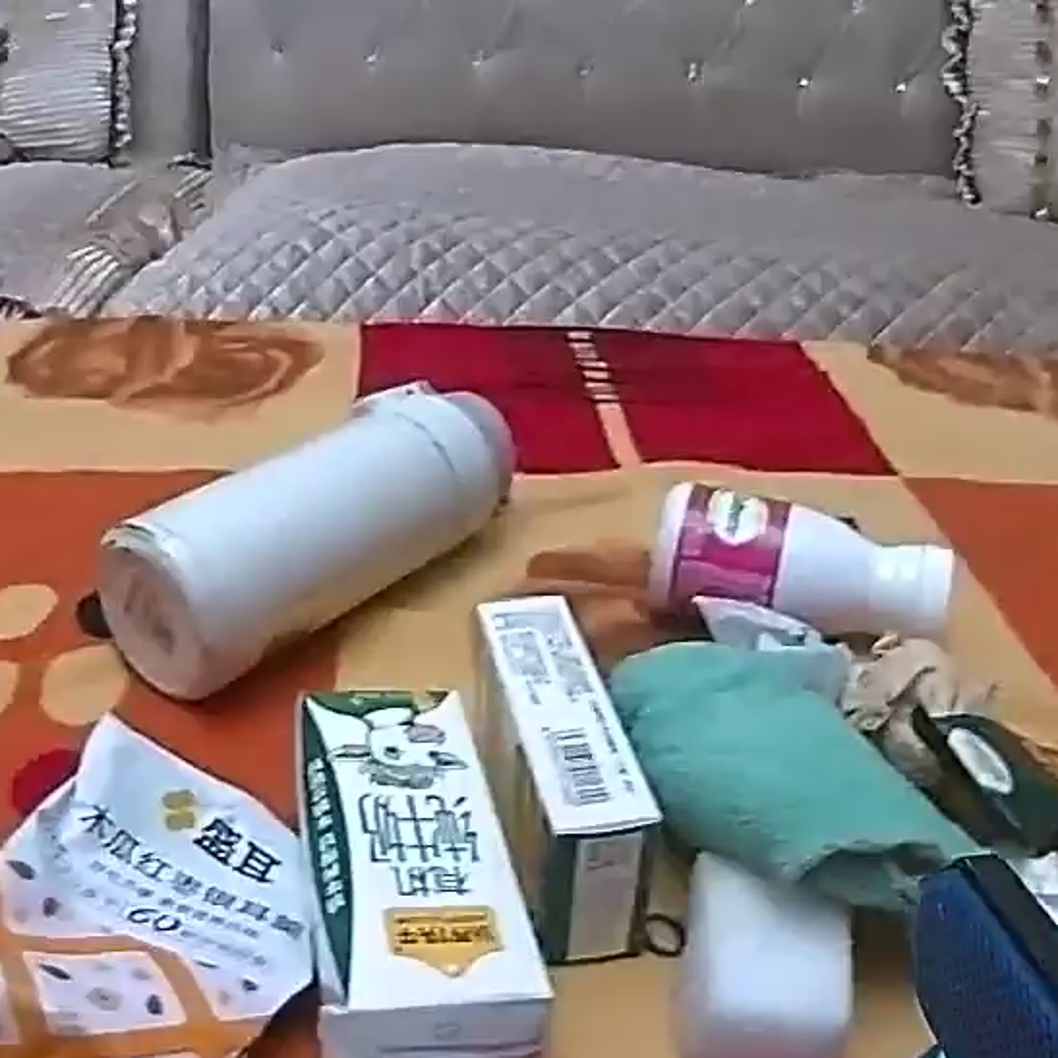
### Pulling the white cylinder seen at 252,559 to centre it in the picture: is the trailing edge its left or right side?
left

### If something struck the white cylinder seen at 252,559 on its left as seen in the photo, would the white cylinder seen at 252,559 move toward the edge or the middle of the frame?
the middle

